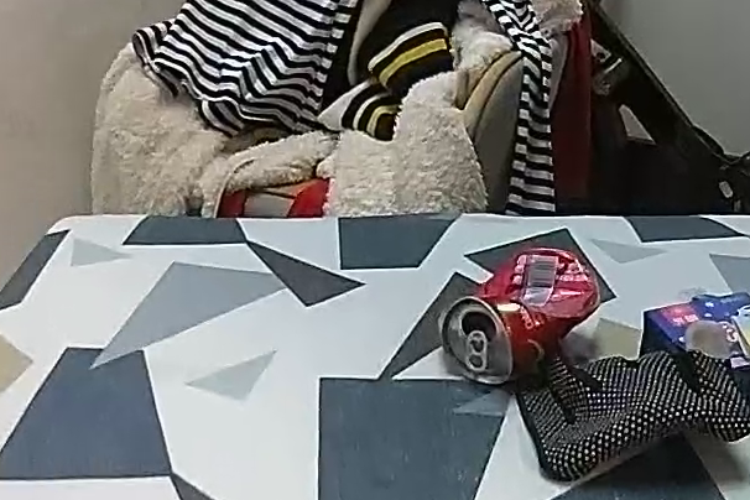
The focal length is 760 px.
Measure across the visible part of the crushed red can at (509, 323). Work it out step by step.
Real span ~ 10.8 cm
Edges: (454, 367), (585, 264)
Span in pixels = sqrt((585 - 454)**2 + (367 - 264)**2) = 167 px
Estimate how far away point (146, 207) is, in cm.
92.9
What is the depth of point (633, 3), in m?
1.486
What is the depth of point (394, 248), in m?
0.634
